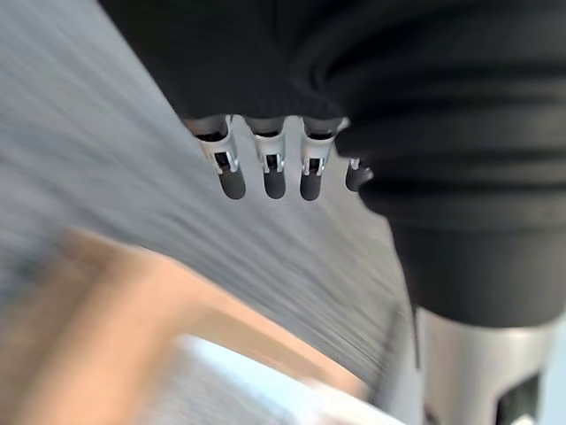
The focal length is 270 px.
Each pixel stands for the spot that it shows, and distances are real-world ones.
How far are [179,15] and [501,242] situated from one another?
91mm

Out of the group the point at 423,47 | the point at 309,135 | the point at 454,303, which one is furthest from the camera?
the point at 309,135

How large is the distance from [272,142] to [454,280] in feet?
0.369

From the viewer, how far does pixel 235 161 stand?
0.526 ft

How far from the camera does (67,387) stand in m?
0.186

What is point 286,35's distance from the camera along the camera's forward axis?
61mm

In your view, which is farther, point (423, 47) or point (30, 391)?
point (30, 391)

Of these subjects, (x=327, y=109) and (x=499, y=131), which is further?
(x=327, y=109)

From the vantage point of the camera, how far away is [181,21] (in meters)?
0.063

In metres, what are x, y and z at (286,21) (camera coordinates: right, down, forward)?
(-0.001, -0.043, 0.058)

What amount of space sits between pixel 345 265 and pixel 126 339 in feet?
2.333

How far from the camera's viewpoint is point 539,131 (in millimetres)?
50

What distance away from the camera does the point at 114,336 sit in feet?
0.671

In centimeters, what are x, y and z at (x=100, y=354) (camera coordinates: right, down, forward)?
(-14.1, 9.9, 19.8)

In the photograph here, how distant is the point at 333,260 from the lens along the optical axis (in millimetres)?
832

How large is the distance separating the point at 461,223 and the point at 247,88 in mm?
68

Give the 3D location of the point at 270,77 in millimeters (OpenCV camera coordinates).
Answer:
(-6, -40, 74)

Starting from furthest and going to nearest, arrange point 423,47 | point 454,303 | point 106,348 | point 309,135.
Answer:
point 106,348
point 309,135
point 454,303
point 423,47

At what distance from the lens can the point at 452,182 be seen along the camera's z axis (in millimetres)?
58

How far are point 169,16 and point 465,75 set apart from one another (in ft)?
0.214

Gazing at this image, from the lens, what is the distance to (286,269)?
0.737 meters

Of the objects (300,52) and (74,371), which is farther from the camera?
(74,371)
